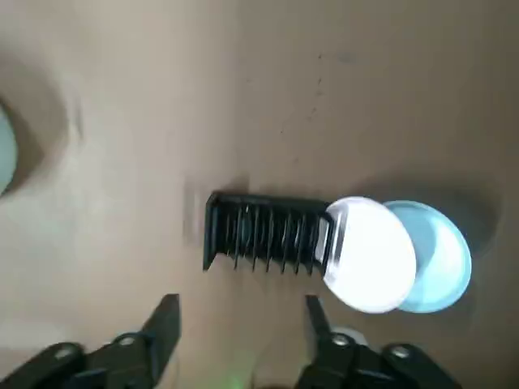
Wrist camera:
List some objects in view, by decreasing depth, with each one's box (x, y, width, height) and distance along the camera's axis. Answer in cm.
1. pale green round object: [0, 106, 18, 88]; 53.3 cm
2. white round lid: [315, 197, 101, 117]; 53.2 cm
3. light blue round lid: [384, 200, 87, 113]; 49.2 cm

